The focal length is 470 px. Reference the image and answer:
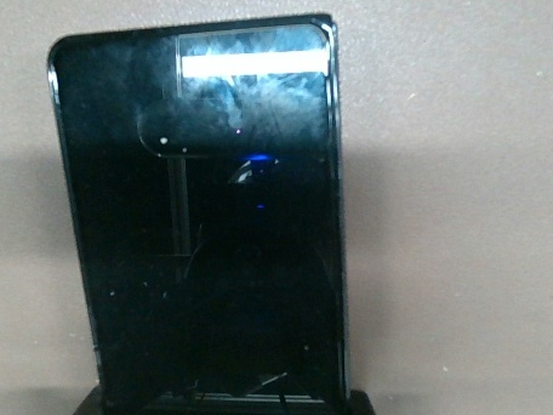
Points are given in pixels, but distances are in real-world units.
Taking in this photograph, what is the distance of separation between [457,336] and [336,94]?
0.268 feet

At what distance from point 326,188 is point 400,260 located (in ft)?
0.12

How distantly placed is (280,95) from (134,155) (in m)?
0.04

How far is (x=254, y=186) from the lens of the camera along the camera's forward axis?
0.395 ft

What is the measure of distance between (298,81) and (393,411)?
104 millimetres

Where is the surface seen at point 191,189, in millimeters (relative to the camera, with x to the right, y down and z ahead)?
(-22, -4, 121)

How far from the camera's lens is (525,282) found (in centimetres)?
13.9

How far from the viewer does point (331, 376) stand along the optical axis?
5.08 inches

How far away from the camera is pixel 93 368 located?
14.1cm

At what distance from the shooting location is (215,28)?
114 mm

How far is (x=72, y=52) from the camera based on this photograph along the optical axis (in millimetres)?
116

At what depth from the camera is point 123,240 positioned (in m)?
0.12

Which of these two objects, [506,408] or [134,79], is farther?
[506,408]

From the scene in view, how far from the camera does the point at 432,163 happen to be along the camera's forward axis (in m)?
0.13

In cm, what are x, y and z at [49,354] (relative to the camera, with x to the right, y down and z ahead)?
(-7.0, 4.6, 14.0)

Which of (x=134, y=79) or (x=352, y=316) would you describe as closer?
(x=134, y=79)

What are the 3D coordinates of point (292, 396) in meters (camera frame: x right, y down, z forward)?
(0.005, 0.054, 0.130)

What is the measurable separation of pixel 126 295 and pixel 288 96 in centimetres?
6.8

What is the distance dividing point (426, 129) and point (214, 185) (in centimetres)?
6.0

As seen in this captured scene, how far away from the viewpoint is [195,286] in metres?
0.13
